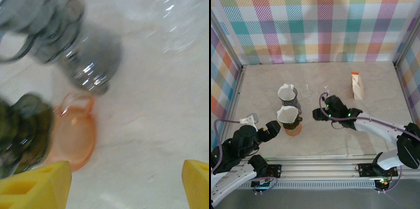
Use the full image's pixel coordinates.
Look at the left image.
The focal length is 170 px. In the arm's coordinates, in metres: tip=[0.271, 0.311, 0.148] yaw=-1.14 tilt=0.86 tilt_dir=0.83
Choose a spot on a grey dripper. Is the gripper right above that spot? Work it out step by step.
Grey dripper: pixel (79, 48)
Spot straight below the gripper: (170, 164)
Gap right in the picture ~ -0.081 m
Gap up in the picture ~ 0.135 m
Picture right, in the arm's axes = (cos(yaw), sin(yaw)) = (cos(-1.14), sin(-1.14)) = (0.418, -0.909)
Picture up, in the arm's axes = (-sin(yaw), cos(yaw)) = (0.909, 0.418)
Move = gap right * picture right + gap up * picture up = -0.081 * (0.418, -0.909) + 0.135 * (0.909, 0.418) = (0.089, 0.130) m
New position = tip + move = (0.271, 0.311) + (0.089, 0.130) = (0.360, 0.441) m
Length of the move = sqrt(0.089**2 + 0.130**2) = 0.158 m
Lined up (within 0.02 m)? 0.158 >= 0.02, so no
